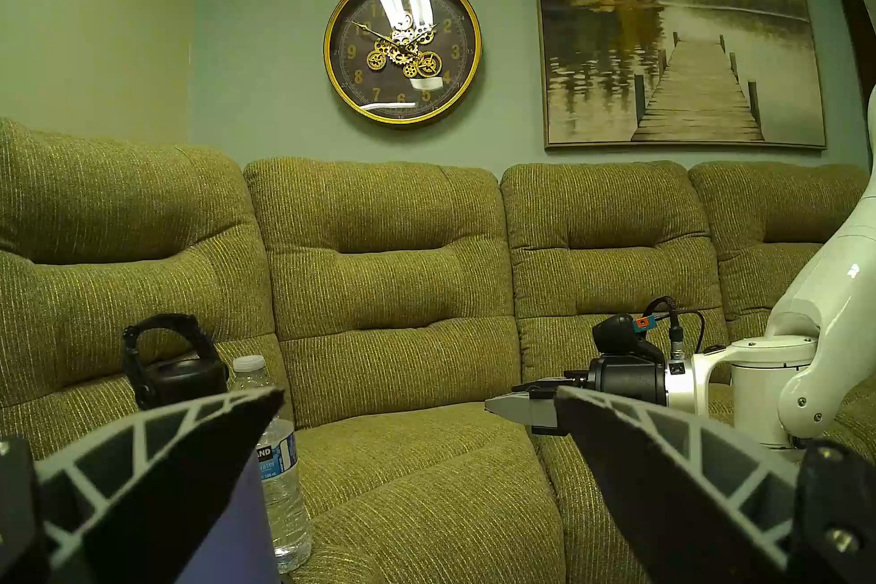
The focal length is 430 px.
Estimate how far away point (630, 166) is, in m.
1.27
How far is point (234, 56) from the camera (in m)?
1.70
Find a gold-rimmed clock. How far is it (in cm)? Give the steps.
Location: (404, 33)
Endpoints: (333, 12), (471, 81)
Size in the image = √((471 − 333)² + (81 − 12)²) = 154 px
Real size ≈ 59.4 cm
Depth = focal length × real size ÷ size in the image = 430 × 59.4 ÷ 154 = 165.9 cm
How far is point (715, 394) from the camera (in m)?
0.92
